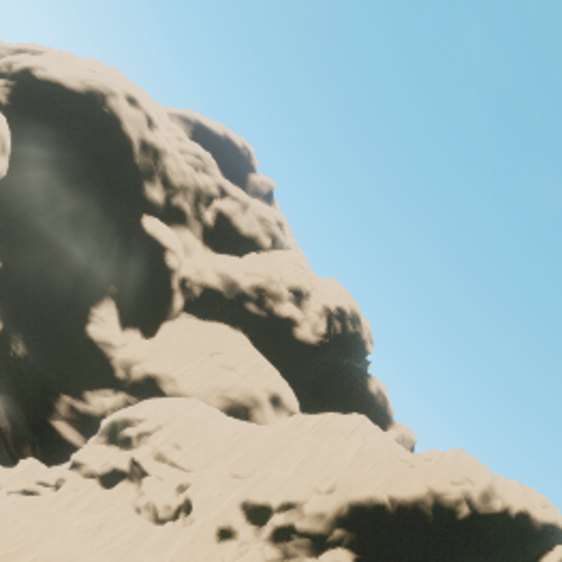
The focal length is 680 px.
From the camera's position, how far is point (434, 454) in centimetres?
5015

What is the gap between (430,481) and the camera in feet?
156

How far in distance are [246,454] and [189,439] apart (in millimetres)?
5267

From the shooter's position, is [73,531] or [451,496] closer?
[451,496]

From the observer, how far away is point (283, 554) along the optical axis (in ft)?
156

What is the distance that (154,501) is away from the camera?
5678cm

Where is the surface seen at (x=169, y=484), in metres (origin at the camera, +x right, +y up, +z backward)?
(-8.80, -15.59, -58.66)

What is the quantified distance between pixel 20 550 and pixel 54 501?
19076 millimetres

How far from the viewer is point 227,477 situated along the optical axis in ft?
200

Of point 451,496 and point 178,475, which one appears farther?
point 178,475

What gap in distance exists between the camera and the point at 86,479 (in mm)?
65219

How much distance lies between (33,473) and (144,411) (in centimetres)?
1403

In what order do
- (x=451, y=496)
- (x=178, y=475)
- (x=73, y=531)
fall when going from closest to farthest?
1. (x=451, y=496)
2. (x=73, y=531)
3. (x=178, y=475)

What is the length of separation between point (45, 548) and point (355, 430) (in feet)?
116

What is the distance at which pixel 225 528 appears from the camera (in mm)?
50736

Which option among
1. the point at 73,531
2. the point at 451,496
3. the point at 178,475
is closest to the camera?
the point at 451,496

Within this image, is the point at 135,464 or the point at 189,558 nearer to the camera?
the point at 189,558

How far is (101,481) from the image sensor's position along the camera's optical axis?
64.3m

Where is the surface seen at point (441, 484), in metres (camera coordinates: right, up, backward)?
(10.64, -12.80, -47.38)

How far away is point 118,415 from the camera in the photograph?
227 ft

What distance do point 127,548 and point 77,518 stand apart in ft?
19.3

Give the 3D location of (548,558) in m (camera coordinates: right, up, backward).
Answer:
(17.10, -17.10, -46.39)

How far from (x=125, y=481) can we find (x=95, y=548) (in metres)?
12.3
